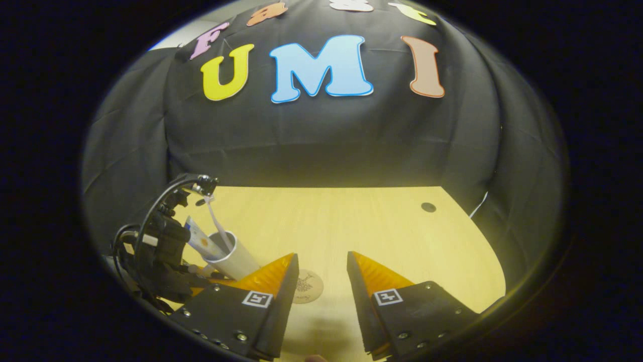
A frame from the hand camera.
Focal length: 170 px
Query: Estimate how far from the lens the spot at (x=367, y=229) is.
Result: About 0.401 metres.
Query: Compute the depth of the spot at (x=393, y=220) in camera coordinates.
Result: Looks like 0.422 metres.
Query: What's farther from the viewpoint: the spot at (x=244, y=179) or the spot at (x=367, y=124)?
Result: That would be the spot at (x=244, y=179).
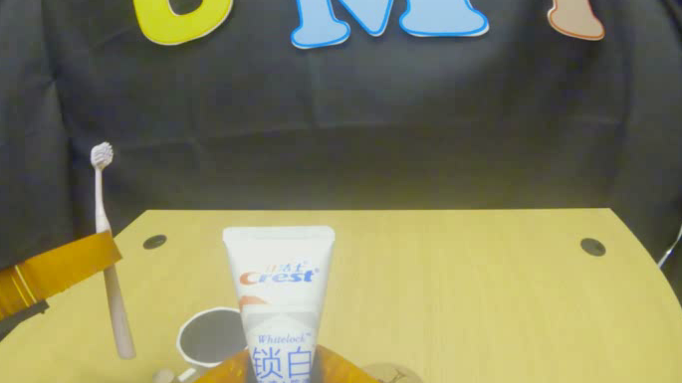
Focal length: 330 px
Query: Estimate how far from the lens the spot at (x=108, y=315) is.
Result: About 0.358 metres.
Query: Compute the depth of the spot at (x=137, y=191) in camera coordinates.
Result: Looks like 0.802 metres.
Query: What's farther from the viewpoint: the spot at (x=367, y=303) or the spot at (x=359, y=211)?
Result: That would be the spot at (x=359, y=211).
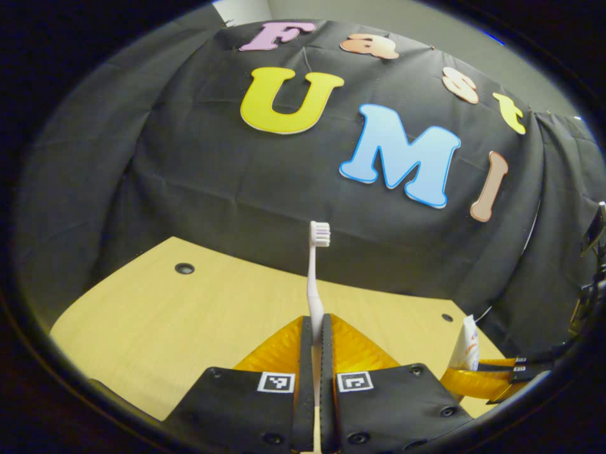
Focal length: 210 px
Query: Estimate how far from the lens the spot at (x=219, y=301) is.
Result: About 0.441 metres.
Query: Compute the depth of the spot at (x=274, y=143) in camera coordinates.
Result: Looks like 0.610 metres.
Query: What's farther from the viewpoint: the spot at (x=243, y=345) or the spot at (x=405, y=315)?
Result: That would be the spot at (x=405, y=315).
